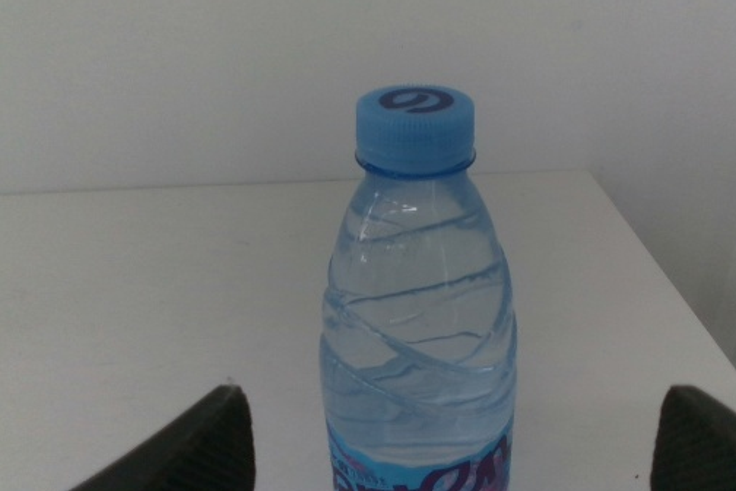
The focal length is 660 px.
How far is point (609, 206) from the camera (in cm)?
50.7
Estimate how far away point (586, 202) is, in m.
0.510
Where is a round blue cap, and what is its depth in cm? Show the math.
Location: (414, 119)
Endpoints: (357, 130), (472, 130)
Size in pixels = 472 - 357 = 115 px
Actual size ≈ 2.9 cm
Depth = focal length · actual size / size in pixels = 660 · 2.9 / 115 = 16.6 cm
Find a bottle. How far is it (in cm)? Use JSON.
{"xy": [416, 357], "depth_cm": 19.2}
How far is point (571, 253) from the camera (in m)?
0.445
